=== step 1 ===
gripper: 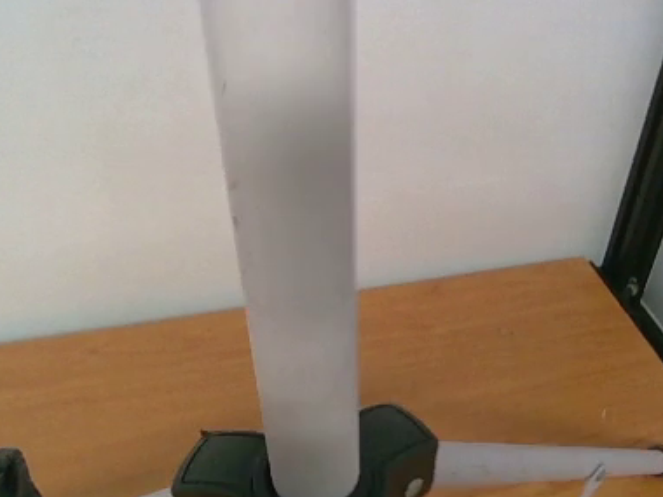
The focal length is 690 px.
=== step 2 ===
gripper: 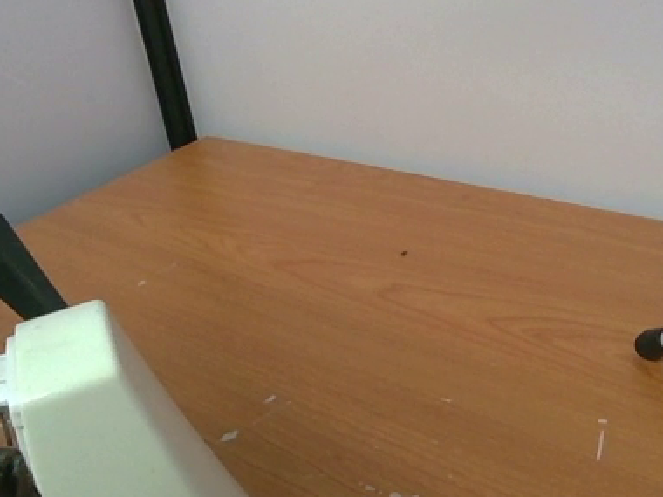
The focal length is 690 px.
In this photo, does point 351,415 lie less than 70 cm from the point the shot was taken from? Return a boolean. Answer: True
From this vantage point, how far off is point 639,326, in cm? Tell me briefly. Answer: It's about 46.0 cm away.
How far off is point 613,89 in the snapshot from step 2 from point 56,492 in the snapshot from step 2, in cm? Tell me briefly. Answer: 53.7 cm or so.
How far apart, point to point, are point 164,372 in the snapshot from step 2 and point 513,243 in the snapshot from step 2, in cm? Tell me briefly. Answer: I get 30.2 cm.
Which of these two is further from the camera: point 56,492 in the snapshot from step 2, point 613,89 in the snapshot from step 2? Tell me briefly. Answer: Point 613,89 in the snapshot from step 2 is farther.
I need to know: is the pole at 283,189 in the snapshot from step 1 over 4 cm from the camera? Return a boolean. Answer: True
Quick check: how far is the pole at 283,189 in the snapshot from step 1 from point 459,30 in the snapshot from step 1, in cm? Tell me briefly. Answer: That's roughly 37.7 cm.
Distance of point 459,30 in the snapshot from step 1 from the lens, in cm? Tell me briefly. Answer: About 43.7 cm.
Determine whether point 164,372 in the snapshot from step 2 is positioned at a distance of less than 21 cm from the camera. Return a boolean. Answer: False
